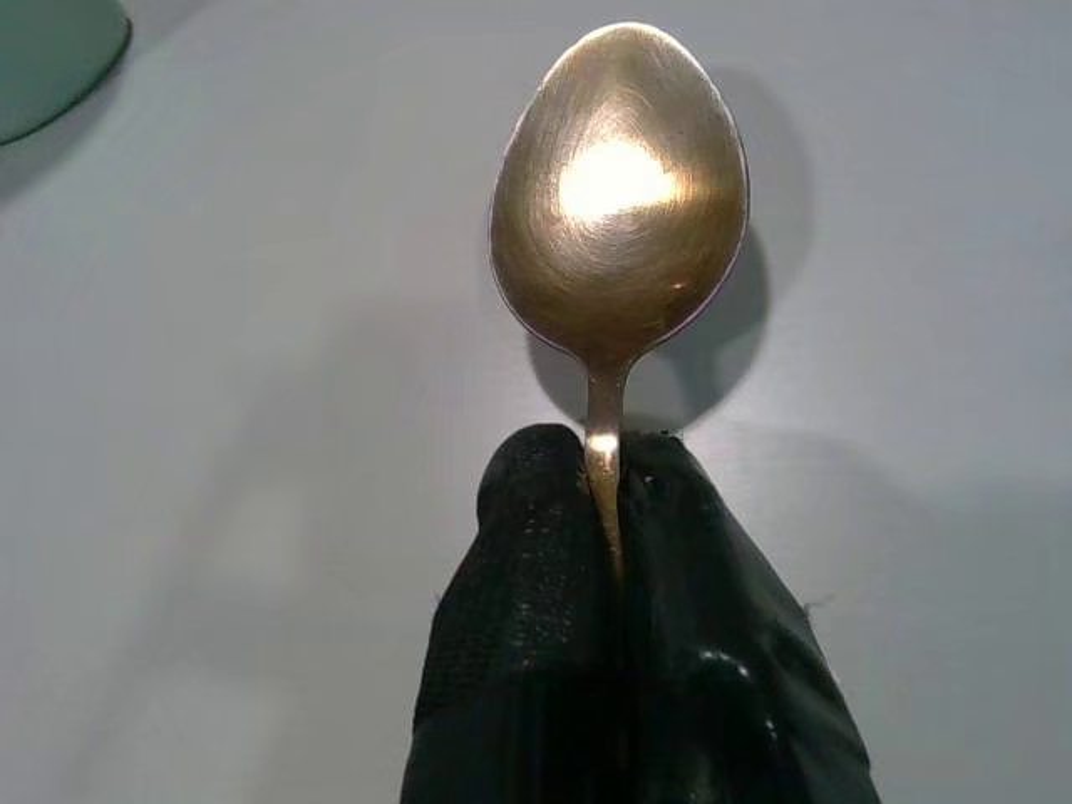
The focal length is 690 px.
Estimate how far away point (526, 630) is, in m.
0.062
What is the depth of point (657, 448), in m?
0.092
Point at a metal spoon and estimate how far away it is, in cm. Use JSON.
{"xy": [620, 210], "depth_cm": 10.7}
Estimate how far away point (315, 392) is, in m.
0.140
